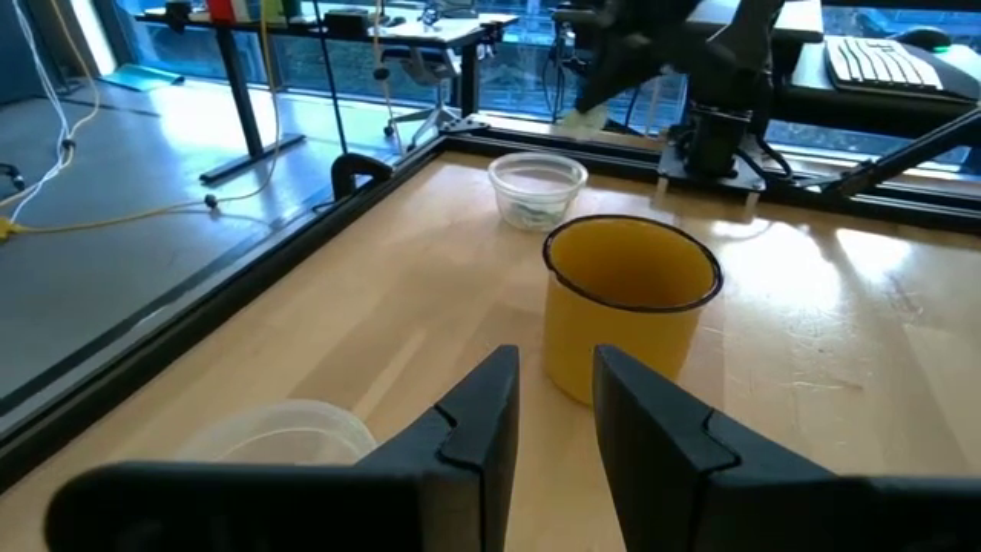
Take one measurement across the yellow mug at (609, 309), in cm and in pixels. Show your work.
True span ≈ 9.1 cm
Edges: (546, 309), (699, 309)
Span in the image = 699 - 546 = 153 px
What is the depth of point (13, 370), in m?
1.488
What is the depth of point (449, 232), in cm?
53.1
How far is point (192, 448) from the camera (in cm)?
24.2
